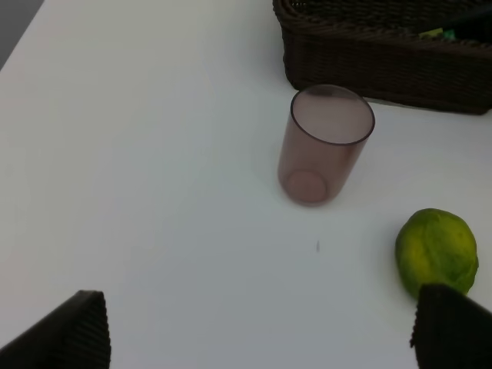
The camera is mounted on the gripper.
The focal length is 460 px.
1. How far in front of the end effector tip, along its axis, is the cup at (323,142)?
roughly 23.4 cm
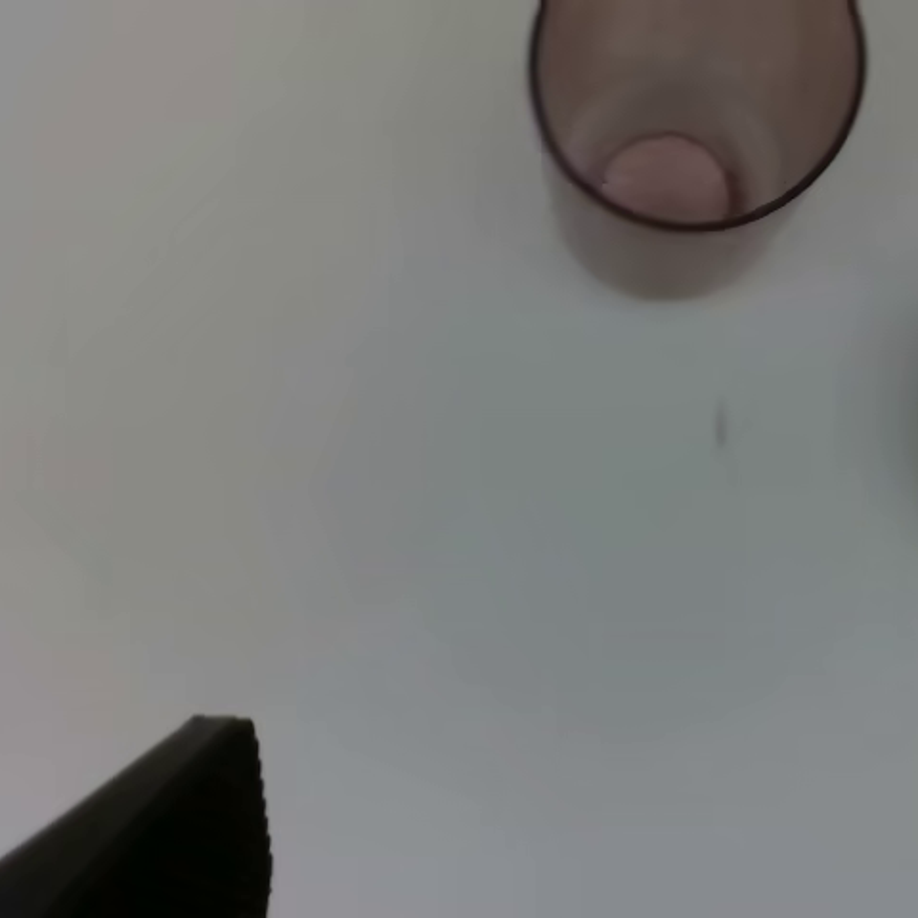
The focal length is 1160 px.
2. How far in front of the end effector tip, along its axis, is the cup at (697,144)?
roughly 24.4 cm
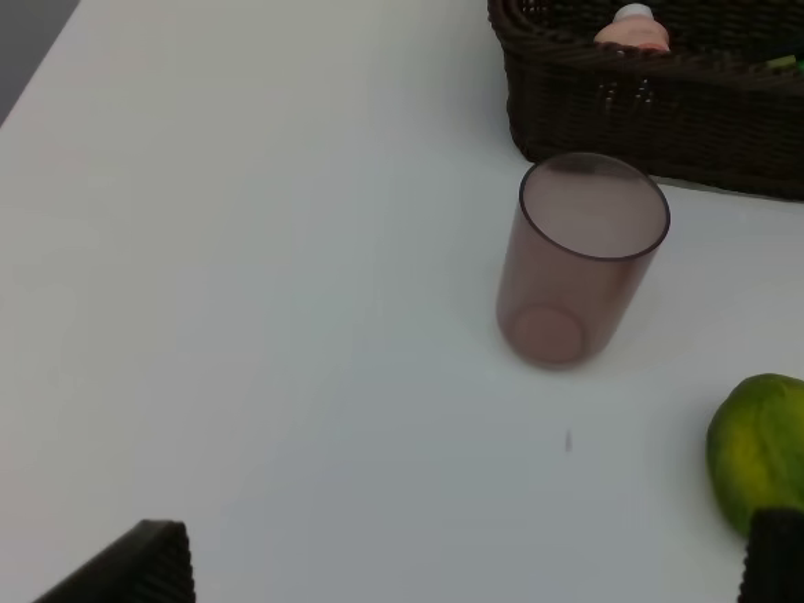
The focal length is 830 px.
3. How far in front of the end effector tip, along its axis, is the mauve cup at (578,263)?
roughly 23.7 cm
